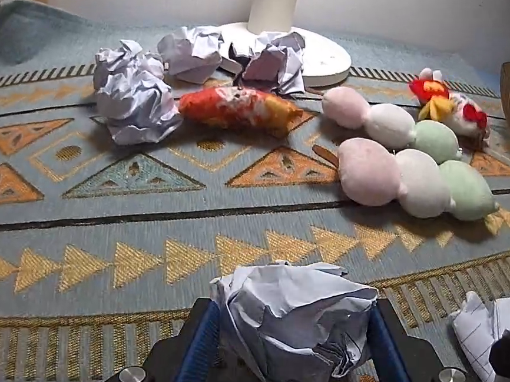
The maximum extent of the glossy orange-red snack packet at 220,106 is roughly 79 millimetres.
